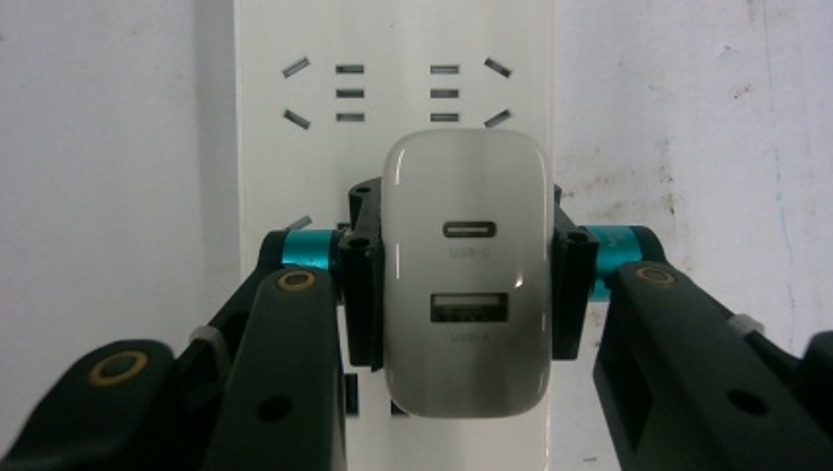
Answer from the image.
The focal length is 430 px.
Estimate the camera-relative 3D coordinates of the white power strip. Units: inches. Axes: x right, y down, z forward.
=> -0.2, -1.8, 4.5
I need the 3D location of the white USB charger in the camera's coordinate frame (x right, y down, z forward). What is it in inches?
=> 0.3, 0.2, 2.4
